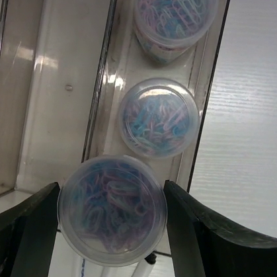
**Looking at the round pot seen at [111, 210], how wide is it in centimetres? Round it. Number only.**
6

